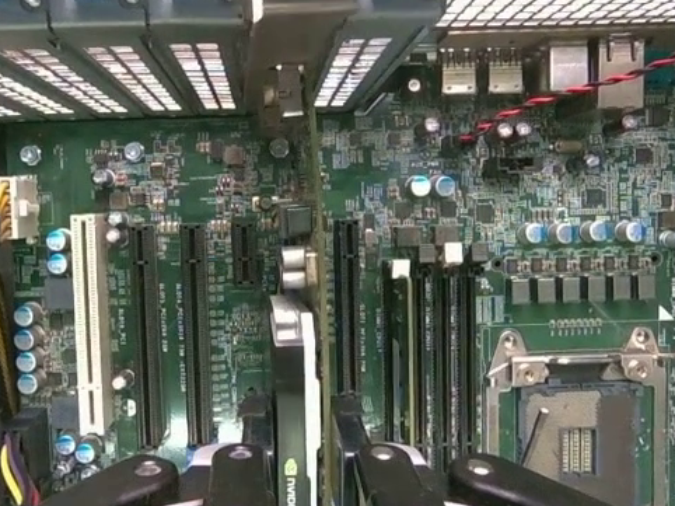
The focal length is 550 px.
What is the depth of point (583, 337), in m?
0.228
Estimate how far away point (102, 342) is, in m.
0.218
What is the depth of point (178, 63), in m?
0.145
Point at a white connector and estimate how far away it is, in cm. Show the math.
Pixel: (87, 227)
Edges: (88, 214), (95, 433)
Size in pixels = √((95 - 88)² + (433 - 214)²) = 219 px
Real size ≈ 8.5 cm
Depth = focal length × real size / size in pixels = 550 × 8.5 / 219 = 21.3 cm
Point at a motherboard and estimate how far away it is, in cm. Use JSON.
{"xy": [510, 269], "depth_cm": 22.7}
